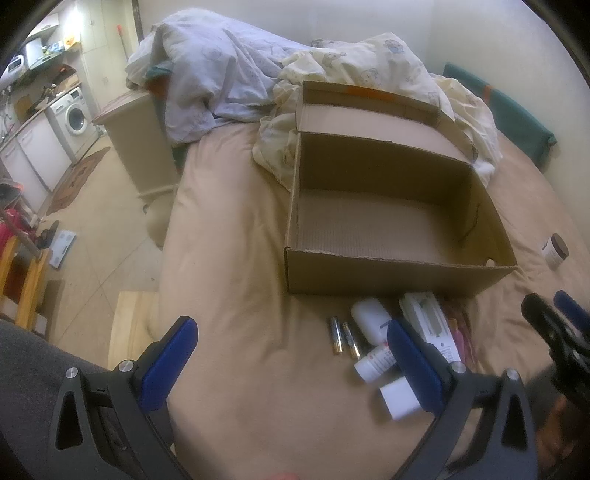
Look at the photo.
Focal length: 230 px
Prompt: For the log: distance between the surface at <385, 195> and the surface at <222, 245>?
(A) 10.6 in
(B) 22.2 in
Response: A

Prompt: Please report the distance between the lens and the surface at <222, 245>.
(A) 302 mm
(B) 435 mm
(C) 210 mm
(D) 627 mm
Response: A

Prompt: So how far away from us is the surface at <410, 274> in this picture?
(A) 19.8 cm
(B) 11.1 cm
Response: A

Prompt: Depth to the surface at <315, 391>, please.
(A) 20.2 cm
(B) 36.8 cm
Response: A

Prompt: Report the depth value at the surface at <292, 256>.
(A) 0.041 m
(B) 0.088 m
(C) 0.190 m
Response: C

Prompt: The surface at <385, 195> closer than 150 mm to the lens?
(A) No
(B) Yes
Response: A

